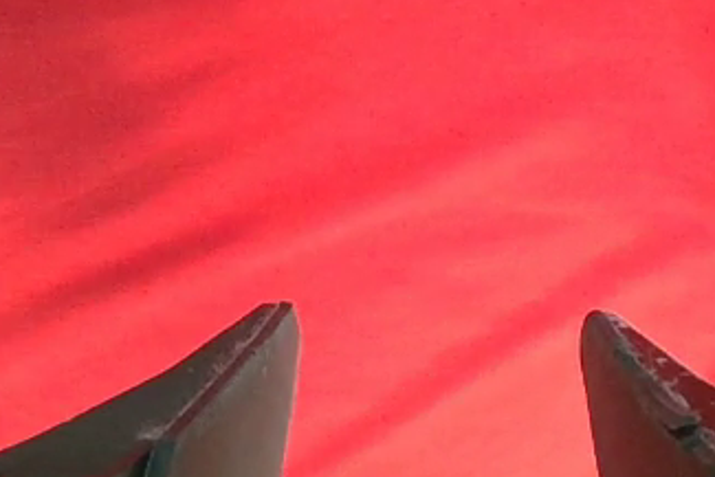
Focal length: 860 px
In this image, is the red cloth @ (449,18) less than 0.08 m from the tips of the fingers?
Answer:
nope
